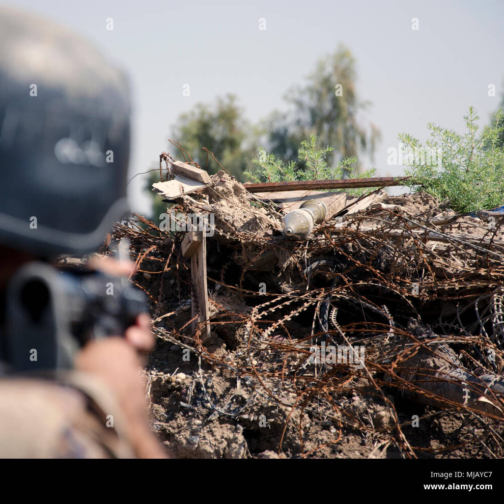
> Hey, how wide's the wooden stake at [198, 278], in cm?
Approx. 6.7 cm
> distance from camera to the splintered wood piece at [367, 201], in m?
Approx. 3.454 m
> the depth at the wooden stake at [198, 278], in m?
Approx. 2.845 m
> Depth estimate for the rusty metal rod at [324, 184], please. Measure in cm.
Approx. 353.1 cm
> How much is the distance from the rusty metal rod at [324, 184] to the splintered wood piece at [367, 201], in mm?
Approx. 259 mm
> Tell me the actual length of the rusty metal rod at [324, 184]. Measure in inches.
Approx. 36.5 in
